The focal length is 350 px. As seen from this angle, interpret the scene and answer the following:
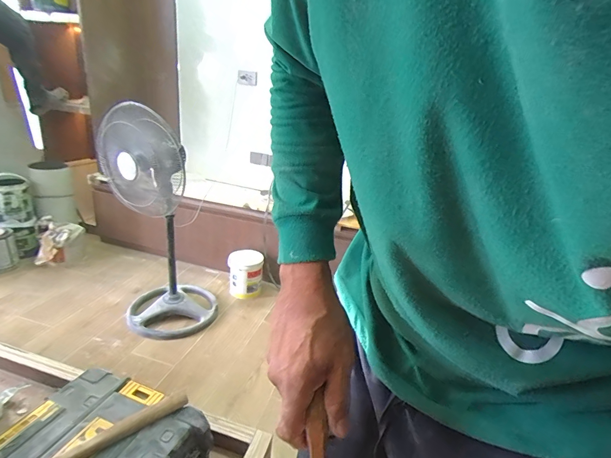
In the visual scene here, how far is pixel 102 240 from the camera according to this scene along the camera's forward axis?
92.30 inches

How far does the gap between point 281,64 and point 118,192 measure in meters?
1.34

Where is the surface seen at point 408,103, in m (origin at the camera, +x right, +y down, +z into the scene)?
(0.053, -0.064, 0.180)

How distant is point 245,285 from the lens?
1.86 metres

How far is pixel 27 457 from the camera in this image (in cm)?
57.2

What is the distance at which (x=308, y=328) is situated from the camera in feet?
1.09

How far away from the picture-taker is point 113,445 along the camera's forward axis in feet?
1.96

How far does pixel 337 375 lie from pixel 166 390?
1.24 metres

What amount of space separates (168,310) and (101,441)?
1117 mm

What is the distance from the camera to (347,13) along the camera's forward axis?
192 mm

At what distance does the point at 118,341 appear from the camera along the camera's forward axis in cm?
154.7

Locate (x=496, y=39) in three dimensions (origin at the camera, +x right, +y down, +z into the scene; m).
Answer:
(0.082, -0.081, 0.151)

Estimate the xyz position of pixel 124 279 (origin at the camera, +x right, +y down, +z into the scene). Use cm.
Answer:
(-99.8, 28.1, 195.7)

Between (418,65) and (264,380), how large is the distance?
141.4cm

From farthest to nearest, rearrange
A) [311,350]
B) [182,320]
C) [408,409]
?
[182,320] → [408,409] → [311,350]

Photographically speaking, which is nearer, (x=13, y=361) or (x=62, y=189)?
(x=13, y=361)

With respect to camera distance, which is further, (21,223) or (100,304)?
(21,223)

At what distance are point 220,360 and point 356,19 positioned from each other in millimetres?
1516

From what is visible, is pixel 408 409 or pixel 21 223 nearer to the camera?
pixel 408 409

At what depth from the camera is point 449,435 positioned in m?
0.38

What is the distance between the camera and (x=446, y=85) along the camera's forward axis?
0.536 ft

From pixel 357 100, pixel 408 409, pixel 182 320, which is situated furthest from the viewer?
pixel 182 320

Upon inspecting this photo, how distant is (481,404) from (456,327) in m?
0.17
